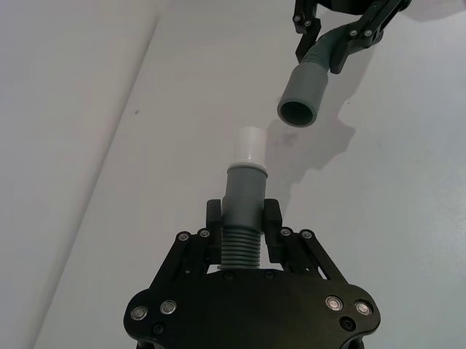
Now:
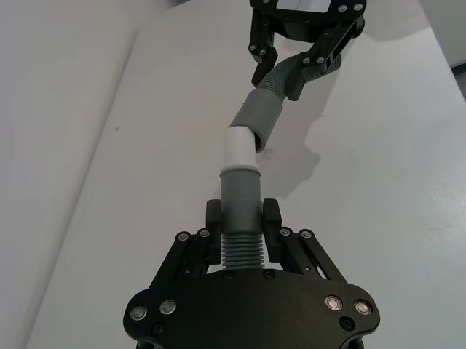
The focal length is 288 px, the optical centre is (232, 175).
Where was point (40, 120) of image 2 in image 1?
[64, 100]
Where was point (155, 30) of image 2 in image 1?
[177, 17]
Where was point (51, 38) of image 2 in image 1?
[76, 21]
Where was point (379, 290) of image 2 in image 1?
[407, 278]
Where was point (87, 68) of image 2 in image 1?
[110, 52]
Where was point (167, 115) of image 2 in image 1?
[188, 101]
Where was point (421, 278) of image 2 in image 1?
[452, 268]
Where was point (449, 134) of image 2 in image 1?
out of view
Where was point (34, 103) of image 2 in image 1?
[59, 84]
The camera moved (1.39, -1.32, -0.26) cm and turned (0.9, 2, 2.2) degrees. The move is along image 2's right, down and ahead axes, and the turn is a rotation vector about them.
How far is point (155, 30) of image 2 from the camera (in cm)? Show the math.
Match in image 1: (177, 17)
Lens distortion: small
Corrected for the turn = (177, 17) rotated by (-0.9, -2, -2.2) degrees = (161, 24)
Disparity in x = 161 − 155 = 6 px, too small to triangulate
Estimated depth ≈ 65.6 cm
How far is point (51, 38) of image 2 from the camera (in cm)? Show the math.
Match in image 1: (76, 21)
Lens distortion: small
Corrected for the turn = (76, 21) rotated by (-0.9, -2, -2.2) degrees = (58, 30)
Disparity in y = 30 − 38 = -8 px, too small to triangulate
Estimated depth ≈ 47.6 cm
